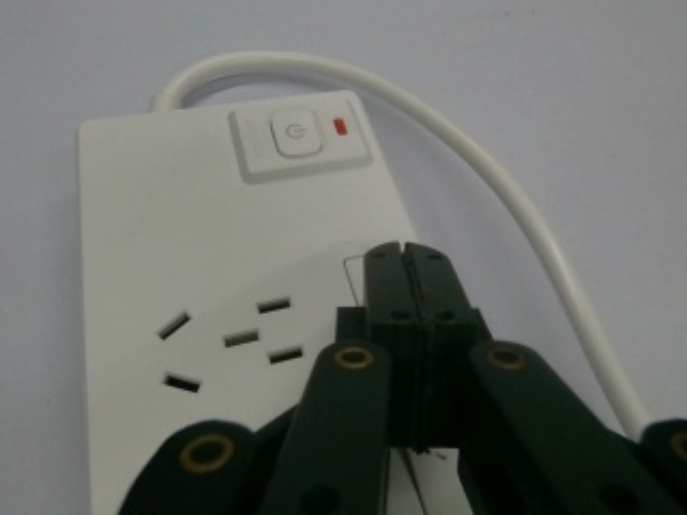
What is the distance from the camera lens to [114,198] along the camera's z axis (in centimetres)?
12.2

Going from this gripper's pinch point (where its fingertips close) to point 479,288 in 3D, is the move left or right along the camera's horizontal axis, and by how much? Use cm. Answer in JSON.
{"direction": "right", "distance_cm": 3.1}

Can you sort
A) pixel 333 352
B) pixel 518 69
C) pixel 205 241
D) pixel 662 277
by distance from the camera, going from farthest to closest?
pixel 518 69 → pixel 662 277 → pixel 205 241 → pixel 333 352

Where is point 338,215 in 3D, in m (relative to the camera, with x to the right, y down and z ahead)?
(-0.001, -0.011, 0.127)

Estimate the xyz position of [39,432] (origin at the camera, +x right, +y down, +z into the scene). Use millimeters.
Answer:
(-75, 44, 116)

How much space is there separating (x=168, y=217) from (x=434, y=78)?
0.424 feet

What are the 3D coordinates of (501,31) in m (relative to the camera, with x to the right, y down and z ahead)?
(0.074, -0.107, 0.216)

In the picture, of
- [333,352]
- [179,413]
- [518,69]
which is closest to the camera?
[333,352]

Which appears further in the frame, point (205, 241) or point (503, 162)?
point (503, 162)

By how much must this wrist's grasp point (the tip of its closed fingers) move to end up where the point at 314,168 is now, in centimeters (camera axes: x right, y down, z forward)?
(-2.1, -3.2, 2.0)

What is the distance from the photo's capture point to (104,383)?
100mm

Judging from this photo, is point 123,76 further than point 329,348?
Yes

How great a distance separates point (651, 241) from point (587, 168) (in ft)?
0.118

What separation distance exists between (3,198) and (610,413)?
0.195 m

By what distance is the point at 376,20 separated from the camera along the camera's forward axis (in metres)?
0.209

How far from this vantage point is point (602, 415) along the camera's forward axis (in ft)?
0.433

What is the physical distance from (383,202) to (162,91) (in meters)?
0.089

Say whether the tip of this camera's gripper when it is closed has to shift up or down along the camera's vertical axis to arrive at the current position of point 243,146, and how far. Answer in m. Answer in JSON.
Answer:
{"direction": "up", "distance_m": 0.038}

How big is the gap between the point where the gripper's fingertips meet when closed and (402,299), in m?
0.028

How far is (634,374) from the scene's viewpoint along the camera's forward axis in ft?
0.454

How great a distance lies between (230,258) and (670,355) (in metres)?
0.137

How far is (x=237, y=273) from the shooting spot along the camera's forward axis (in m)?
0.115

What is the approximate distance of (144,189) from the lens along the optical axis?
0.124 meters

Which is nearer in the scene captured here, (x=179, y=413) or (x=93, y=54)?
(x=179, y=413)

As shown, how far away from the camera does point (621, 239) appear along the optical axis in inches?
6.41

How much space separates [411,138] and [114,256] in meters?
0.112

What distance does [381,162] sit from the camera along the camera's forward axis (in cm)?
13.8
